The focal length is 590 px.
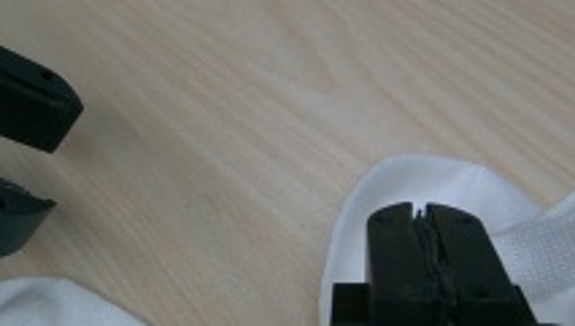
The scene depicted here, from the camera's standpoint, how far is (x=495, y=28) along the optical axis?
222 millimetres

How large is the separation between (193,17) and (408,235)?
0.551 ft

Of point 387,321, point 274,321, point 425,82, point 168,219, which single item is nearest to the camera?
point 387,321

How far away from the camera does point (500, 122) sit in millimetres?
196

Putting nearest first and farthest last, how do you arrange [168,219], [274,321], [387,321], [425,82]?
[387,321] < [274,321] < [168,219] < [425,82]

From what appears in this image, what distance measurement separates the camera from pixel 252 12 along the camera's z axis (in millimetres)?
234

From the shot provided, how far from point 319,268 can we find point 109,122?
0.294 feet

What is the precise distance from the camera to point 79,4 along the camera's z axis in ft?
0.80

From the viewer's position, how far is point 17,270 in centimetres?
17.7

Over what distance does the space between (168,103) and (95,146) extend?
0.092 feet

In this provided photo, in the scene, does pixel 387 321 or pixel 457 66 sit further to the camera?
pixel 457 66

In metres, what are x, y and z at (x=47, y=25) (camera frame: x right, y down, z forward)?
(-0.088, -0.050, 0.237)

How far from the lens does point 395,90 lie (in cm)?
20.7

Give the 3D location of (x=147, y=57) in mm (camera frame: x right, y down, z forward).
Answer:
(-49, -37, 224)

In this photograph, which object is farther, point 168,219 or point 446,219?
point 168,219

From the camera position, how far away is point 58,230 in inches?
7.27

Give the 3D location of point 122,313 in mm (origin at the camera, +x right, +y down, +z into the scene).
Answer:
(-44, 41, 163)

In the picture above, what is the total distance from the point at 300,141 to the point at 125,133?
0.191ft

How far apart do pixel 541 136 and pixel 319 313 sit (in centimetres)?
9.8

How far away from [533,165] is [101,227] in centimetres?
13.8

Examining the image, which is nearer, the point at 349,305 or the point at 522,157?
the point at 349,305

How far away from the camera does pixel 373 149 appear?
19.3 centimetres

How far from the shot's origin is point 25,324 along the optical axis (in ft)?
0.54
